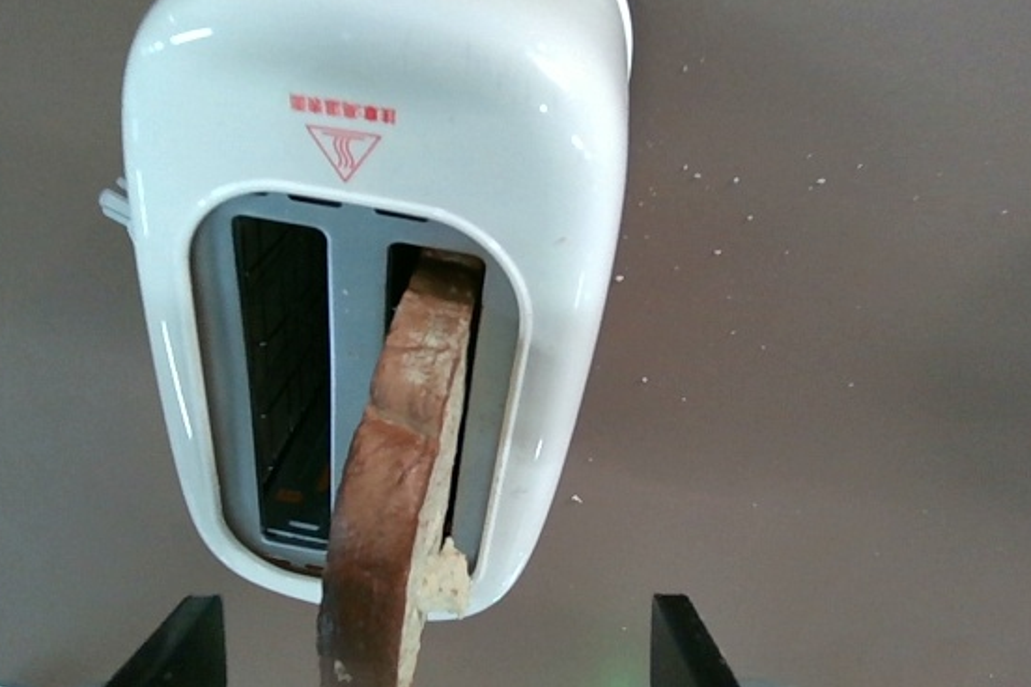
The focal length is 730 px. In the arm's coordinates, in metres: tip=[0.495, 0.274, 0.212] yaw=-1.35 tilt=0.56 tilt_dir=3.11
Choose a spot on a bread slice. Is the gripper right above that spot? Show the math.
Bread slice: pixel (391, 572)
Spot straight below the gripper: (479, 435)
Error right in the picture ≈ -0.007 m
Error up in the picture ≈ 0.022 m (measured in the arm's xy plane; from this camera angle, the point appears below the landing spot)
Picture right, in the arm's axes = (cos(yaw), sin(yaw)) = (cos(-1.35), sin(-1.35)) = (0.219, -0.976)
Picture up, in the arm's axes = (-sin(yaw), cos(yaw)) = (0.976, 0.219)
Move = error right · picture right + error up · picture up = -0.007 · (0.219, -0.976) + 0.022 · (0.976, 0.219) = (0.020, 0.012) m
New position = tip + move = (0.495, 0.274) + (0.020, 0.012) = (0.515, 0.286) m
Length of the move = √(0.020² + 0.012²) = 0.023 m
Lined up (within 0.02 m)? 0.023 ≥ 0.02, so no
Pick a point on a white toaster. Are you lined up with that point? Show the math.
White toaster: pixel (337, 114)
Spot straight below the gripper: (479, 435)
Error right in the picture ≈ -0.029 m
Error up in the picture ≈ 0.094 m
Picture right, in the arm's axes = (cos(yaw), sin(yaw)) = (cos(-1.35), sin(-1.35)) = (0.219, -0.976)
Picture up, in the arm's axes = (-sin(yaw), cos(yaw)) = (0.976, 0.219)
Move = error right · picture right + error up · picture up = -0.029 · (0.219, -0.976) + 0.094 · (0.976, 0.219) = (0.085, 0.049) m
New position = tip + move = (0.495, 0.274) + (0.085, 0.049) = (0.580, 0.323) m
Length of the move = √(0.085² + 0.049²) = 0.098 m
Lined up (within 0.02 m)? 0.098 ≥ 0.02, so no
